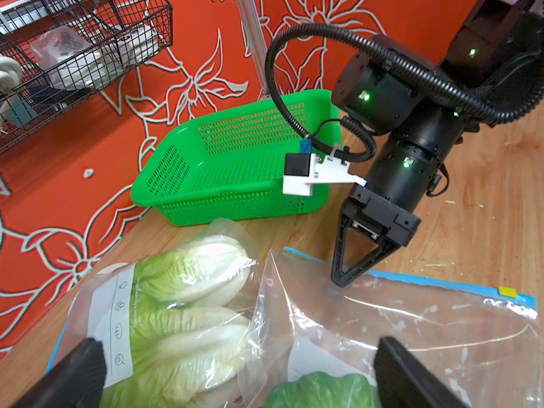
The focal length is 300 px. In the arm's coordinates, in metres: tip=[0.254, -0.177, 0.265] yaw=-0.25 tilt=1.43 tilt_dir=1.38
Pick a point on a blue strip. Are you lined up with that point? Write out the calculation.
Blue strip: pixel (478, 290)
Spot straight below the gripper: below the picture
Error right in the picture ≈ 0.175 m
Error up in the picture ≈ 0.146 m
Picture right, in the arm's axes = (cos(yaw), sin(yaw)) = (cos(-0.25), sin(-0.25)) = (0.969, -0.247)
Picture up, in the arm's axes = (-sin(yaw), cos(yaw)) = (0.247, 0.969)
Move = error right × picture right + error up × picture up = 0.175 × (0.969, -0.247) + 0.146 × (0.247, 0.969) = (0.206, 0.098) m
Goal = tip + move = (0.254, -0.177) + (0.206, 0.098) = (0.460, -0.079) m
Distance to move = √(0.206² + 0.098²) = 0.228 m
Lined up (within 0.02 m)? 0.228 ≥ 0.02, so no
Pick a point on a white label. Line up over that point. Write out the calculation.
White label: pixel (110, 297)
Spot straight below the gripper: below the picture
Error right in the picture ≈ -0.215 m
Error up in the picture ≈ 0.160 m
Picture right, in the arm's axes = (cos(yaw), sin(yaw)) = (cos(-0.25), sin(-0.25)) = (0.969, -0.247)
Picture up, in the arm's axes = (-sin(yaw), cos(yaw)) = (0.247, 0.969)
Move = error right × picture right + error up × picture up = -0.215 × (0.969, -0.247) + 0.160 × (0.247, 0.969) = (-0.169, 0.208) m
Goal = tip + move = (0.254, -0.177) + (-0.169, 0.208) = (0.085, 0.031) m
Distance to move = √((-0.169)² + 0.208²) = 0.268 m
Lined up already (within 0.02 m)? 0.268 ≥ 0.02, so no
